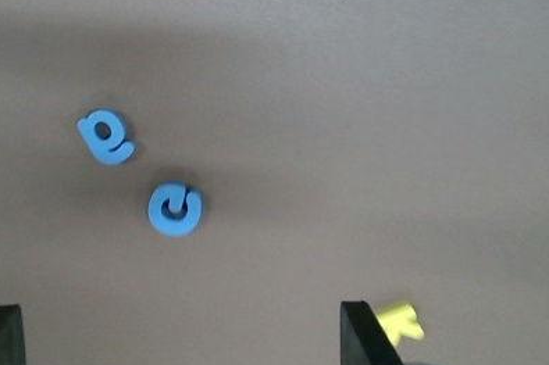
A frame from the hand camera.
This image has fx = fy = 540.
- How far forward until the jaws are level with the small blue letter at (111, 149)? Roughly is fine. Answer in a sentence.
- Along where the gripper points, the separation between its tips and the small blue letter at (111, 149) is 16 cm.
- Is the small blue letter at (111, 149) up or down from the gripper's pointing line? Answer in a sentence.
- To aim directly at the small blue letter at (111, 149), the end effector must shift, in its own frame, up.
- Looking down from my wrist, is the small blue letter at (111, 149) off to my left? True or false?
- true
